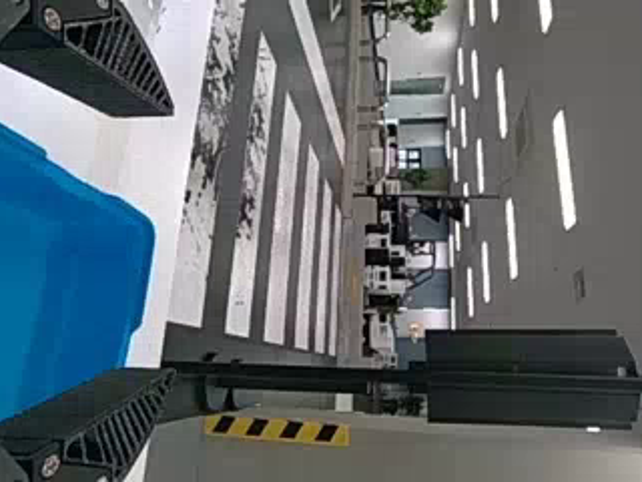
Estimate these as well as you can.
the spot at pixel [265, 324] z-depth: 11.1 ft
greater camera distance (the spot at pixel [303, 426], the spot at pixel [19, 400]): The spot at pixel [303, 426]
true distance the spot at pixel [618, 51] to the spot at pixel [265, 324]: 11.3 ft
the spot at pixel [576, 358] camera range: 5.0 ft
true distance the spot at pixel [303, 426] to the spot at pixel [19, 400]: 6.7 ft
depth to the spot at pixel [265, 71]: 11.1 ft
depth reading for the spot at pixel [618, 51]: 10.7 ft
